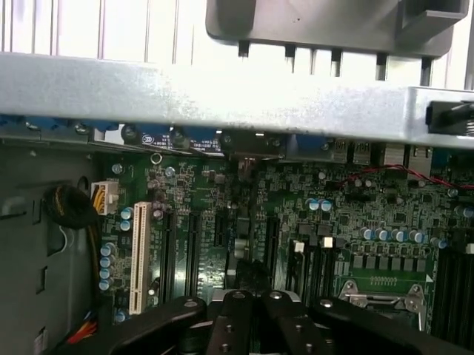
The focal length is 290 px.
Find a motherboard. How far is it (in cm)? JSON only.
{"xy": [351, 233], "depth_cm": 23.6}
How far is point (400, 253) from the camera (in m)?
0.237
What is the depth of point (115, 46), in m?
0.244
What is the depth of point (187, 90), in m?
0.080
